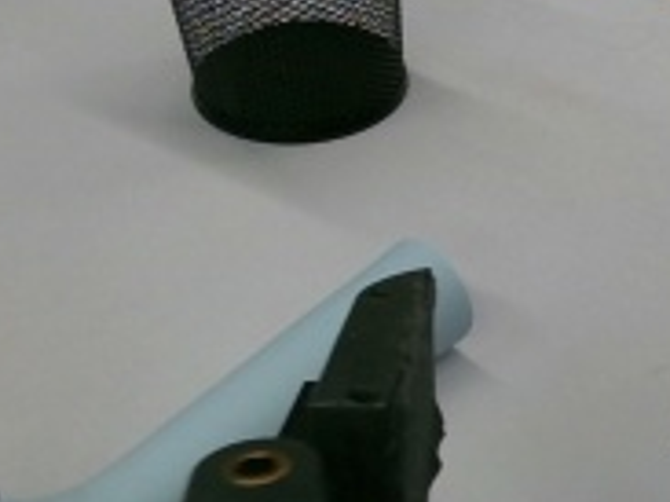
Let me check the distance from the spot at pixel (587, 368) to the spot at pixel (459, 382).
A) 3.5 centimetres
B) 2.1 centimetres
A
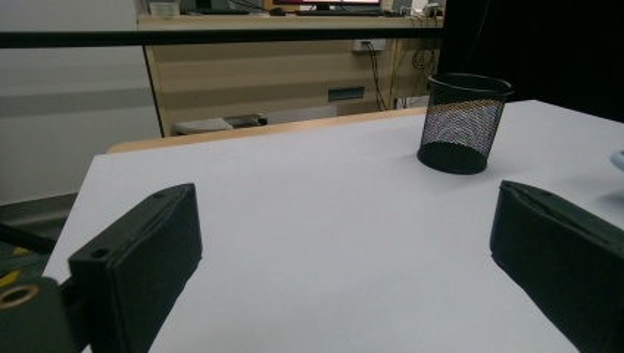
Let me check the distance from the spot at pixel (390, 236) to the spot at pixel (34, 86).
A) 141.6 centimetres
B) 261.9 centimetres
A
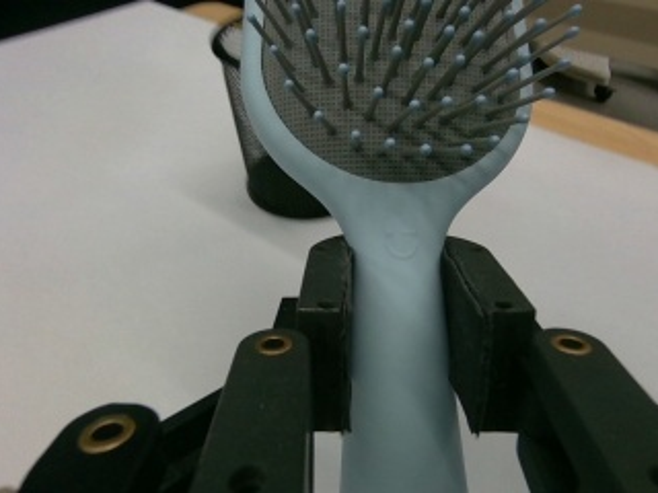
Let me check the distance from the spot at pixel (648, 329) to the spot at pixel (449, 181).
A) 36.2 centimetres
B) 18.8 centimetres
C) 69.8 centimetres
B
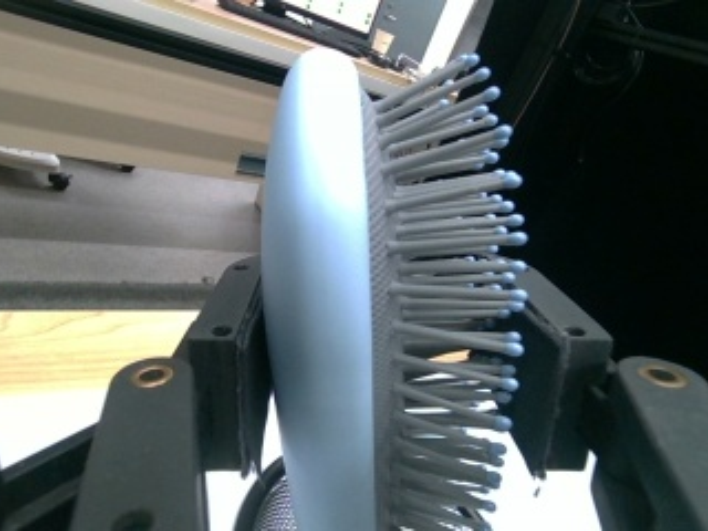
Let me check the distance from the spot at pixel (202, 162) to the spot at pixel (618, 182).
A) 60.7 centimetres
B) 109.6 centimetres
B
